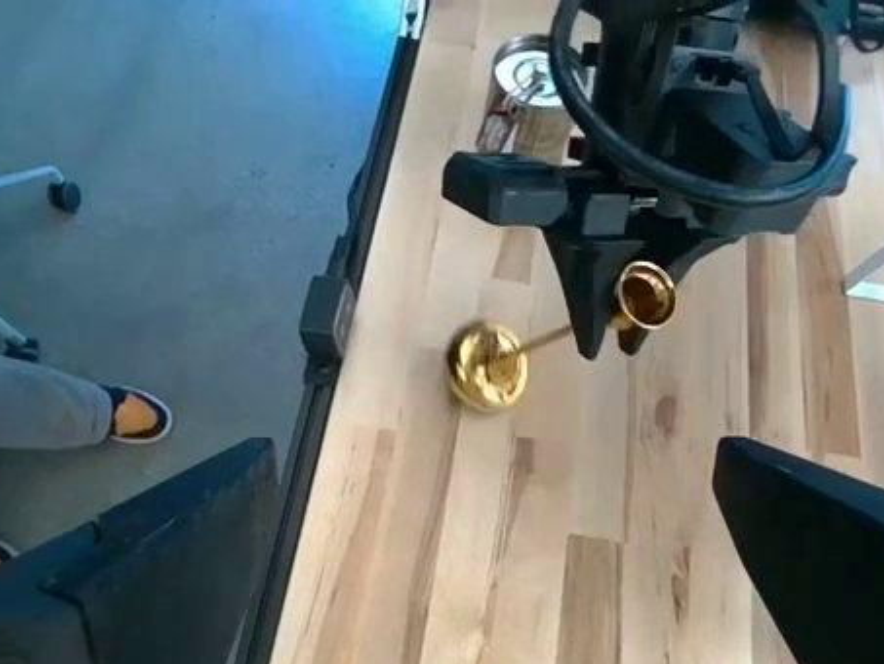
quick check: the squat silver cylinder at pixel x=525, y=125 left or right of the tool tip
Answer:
I'm going with right.
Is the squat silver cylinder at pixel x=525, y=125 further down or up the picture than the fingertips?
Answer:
In the picture, the squat silver cylinder at pixel x=525, y=125 appears further up.
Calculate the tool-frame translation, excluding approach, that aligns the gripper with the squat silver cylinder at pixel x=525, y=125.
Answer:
You'd move 4.8 centimeters right and 4.8 centimeters up.
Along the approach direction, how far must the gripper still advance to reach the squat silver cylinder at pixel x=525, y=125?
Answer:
43.0 centimeters forward.
